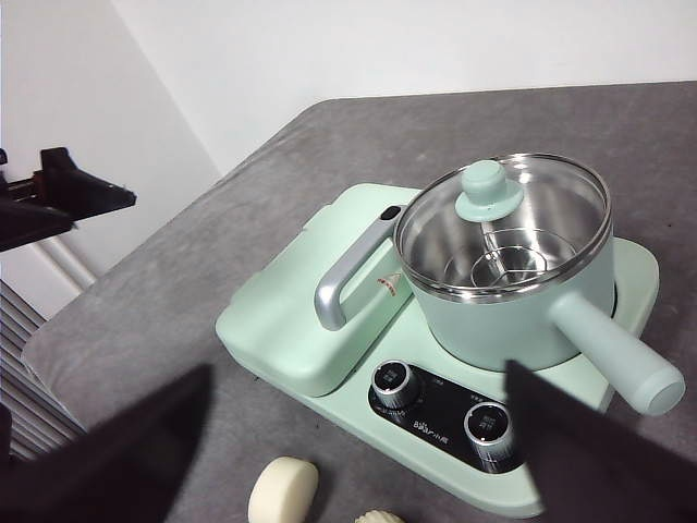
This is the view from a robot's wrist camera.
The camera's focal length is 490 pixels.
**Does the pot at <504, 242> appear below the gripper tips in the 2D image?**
no

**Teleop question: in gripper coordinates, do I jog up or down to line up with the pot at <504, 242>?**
down

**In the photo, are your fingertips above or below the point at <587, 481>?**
above

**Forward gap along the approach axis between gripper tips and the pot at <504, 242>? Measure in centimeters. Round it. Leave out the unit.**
27

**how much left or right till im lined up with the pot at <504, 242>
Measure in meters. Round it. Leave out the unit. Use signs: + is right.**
+0.12

